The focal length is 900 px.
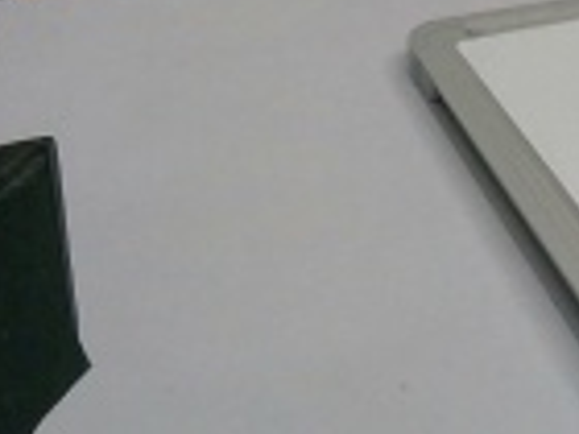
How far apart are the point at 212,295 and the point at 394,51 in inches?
5.70

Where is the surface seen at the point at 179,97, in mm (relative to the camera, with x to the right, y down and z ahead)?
(-40, -46, 345)

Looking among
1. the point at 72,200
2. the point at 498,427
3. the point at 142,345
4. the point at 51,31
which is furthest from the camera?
the point at 51,31

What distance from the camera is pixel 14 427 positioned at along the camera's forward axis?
84 mm

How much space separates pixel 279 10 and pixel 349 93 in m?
0.08

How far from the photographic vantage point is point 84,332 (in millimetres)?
252

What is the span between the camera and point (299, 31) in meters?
0.38

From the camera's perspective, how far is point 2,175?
0.08 metres

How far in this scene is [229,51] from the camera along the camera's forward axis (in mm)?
369

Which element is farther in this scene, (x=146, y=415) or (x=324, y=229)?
(x=324, y=229)

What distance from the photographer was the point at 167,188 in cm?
29.9

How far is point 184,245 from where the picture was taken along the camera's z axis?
27.4cm

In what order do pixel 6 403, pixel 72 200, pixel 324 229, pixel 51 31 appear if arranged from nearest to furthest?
pixel 6 403 < pixel 324 229 < pixel 72 200 < pixel 51 31

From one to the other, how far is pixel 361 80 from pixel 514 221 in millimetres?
102

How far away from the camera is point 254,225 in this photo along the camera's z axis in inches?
10.92

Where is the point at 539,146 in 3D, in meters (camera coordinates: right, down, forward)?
(0.080, -0.022, 0.277)

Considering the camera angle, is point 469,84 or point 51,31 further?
point 51,31

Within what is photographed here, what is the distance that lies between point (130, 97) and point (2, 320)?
27.6 centimetres

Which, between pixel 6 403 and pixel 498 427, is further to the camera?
pixel 498 427

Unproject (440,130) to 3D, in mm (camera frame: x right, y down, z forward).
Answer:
(52, -30, 305)

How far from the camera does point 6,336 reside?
0.08 meters

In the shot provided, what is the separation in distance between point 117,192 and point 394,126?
94mm

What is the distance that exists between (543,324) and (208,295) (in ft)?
0.30
